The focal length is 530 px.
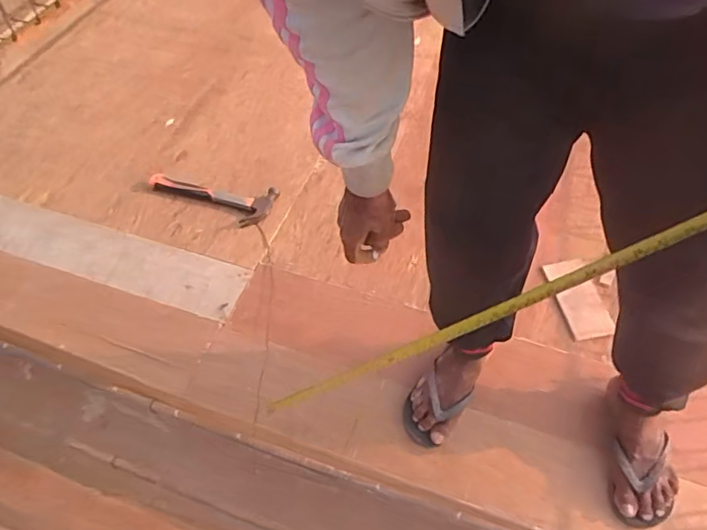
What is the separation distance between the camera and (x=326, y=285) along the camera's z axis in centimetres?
113.8

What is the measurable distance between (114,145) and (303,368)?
0.903 m

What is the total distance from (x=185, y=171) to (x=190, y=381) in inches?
24.62

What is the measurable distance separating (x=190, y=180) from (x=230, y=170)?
108 mm

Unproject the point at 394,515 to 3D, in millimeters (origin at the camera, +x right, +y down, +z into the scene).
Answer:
(85, 521, 1092)

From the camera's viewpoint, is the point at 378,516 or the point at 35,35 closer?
the point at 378,516

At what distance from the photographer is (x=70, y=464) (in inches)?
40.89

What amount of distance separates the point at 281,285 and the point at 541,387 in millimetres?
562

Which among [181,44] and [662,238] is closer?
[662,238]

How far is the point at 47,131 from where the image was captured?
146.8 cm

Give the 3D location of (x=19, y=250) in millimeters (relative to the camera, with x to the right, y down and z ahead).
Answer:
(-756, -32, 1183)

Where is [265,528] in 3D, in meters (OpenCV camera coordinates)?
(-0.169, 0.505, 1.002)

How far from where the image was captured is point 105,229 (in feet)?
4.068

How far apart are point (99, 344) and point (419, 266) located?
26.53 inches

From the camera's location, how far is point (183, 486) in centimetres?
102.9

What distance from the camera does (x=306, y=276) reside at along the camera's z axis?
1154 millimetres

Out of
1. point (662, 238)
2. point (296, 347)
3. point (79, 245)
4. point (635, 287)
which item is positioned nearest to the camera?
point (662, 238)

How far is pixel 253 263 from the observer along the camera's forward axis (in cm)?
117.0

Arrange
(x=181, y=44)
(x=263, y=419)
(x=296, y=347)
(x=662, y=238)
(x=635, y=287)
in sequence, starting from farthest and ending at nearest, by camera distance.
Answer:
1. (x=181, y=44)
2. (x=296, y=347)
3. (x=263, y=419)
4. (x=635, y=287)
5. (x=662, y=238)

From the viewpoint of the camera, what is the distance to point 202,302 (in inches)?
43.49

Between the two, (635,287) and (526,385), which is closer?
(635,287)

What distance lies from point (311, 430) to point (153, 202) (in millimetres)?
716

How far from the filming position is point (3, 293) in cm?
108.7
